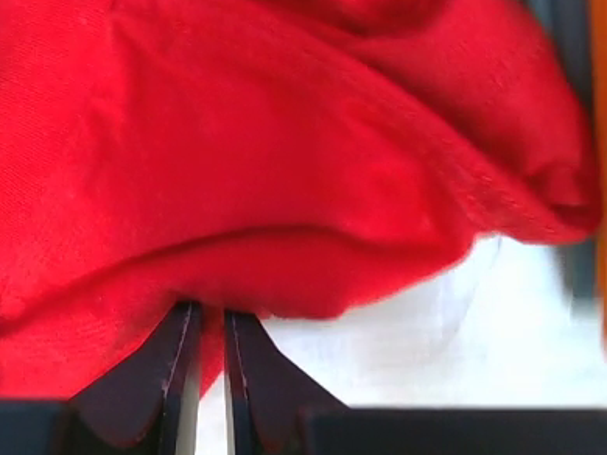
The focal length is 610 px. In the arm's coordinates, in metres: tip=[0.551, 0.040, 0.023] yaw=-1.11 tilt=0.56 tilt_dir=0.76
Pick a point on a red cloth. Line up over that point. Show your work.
Red cloth: at (33, 112)
Going straight down, the gripper lands at: (208, 311)
Error right in the picture ~ -0.035 m
Error up in the picture ~ 0.049 m
Picture right, in the arm's axes = (cos(yaw), sin(yaw)) = (cos(-1.11), sin(-1.11)) = (0.445, -0.896)
Picture up, in the arm's axes = (-sin(yaw), cos(yaw)) = (0.896, 0.445)
Move = error right * picture right + error up * picture up = -0.035 * (0.445, -0.896) + 0.049 * (0.896, 0.445) = (0.028, 0.053) m
Goal = tip + move = (0.551, 0.040) + (0.028, 0.053) = (0.579, 0.093) m
Length of the move = sqrt(0.028**2 + 0.053**2) = 0.060 m
Lined up to begin with (within 0.02 m)? 0.060 >= 0.02, so no
